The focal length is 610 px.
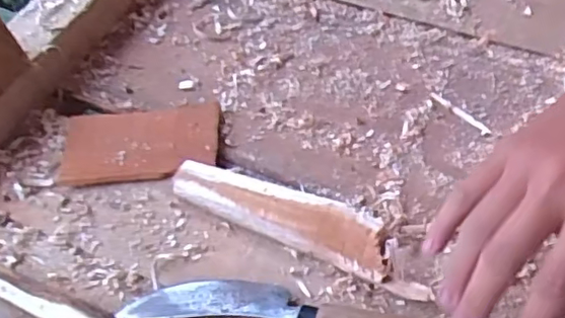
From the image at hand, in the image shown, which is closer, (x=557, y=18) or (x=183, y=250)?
(x=183, y=250)

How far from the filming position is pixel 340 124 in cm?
42.9

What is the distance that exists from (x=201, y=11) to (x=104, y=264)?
0.756 feet

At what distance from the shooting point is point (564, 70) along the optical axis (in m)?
0.426

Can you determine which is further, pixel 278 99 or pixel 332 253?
pixel 278 99

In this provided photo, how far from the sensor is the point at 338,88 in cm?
45.0

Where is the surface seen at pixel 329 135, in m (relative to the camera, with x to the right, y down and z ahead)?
(0.033, -0.016, 0.425)

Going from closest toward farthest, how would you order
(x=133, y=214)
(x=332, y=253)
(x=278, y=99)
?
(x=332, y=253) → (x=133, y=214) → (x=278, y=99)

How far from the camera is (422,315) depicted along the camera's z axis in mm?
341

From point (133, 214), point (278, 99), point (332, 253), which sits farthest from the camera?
point (278, 99)

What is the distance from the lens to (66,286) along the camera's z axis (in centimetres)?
37.6

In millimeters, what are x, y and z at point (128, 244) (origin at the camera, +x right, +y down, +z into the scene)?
(-96, 54, 389)

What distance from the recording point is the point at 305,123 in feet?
1.417

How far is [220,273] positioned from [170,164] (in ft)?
0.281

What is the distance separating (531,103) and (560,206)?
0.574 feet

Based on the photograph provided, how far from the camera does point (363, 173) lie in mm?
405

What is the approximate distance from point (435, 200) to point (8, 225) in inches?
10.83

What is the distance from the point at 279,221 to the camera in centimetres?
36.9

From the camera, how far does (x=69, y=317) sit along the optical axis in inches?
13.67

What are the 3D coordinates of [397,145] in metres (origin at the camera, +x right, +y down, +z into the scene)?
(0.078, -0.009, 0.414)

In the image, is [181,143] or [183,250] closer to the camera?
[183,250]

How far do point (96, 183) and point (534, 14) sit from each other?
0.342 metres

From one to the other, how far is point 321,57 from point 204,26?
101 mm
